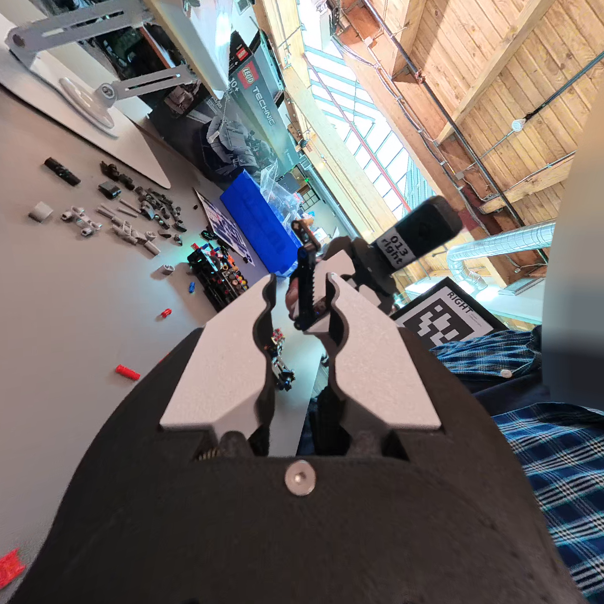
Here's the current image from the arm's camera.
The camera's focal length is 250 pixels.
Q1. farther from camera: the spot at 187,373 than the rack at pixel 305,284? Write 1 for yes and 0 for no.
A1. 0

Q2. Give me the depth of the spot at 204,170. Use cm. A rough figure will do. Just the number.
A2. 70

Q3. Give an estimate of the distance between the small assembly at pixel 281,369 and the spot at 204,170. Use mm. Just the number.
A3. 620

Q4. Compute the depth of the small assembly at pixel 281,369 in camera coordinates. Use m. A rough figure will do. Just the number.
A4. 0.36

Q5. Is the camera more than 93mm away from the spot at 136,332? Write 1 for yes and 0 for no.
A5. 1

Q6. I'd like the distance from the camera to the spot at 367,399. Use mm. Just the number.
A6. 68

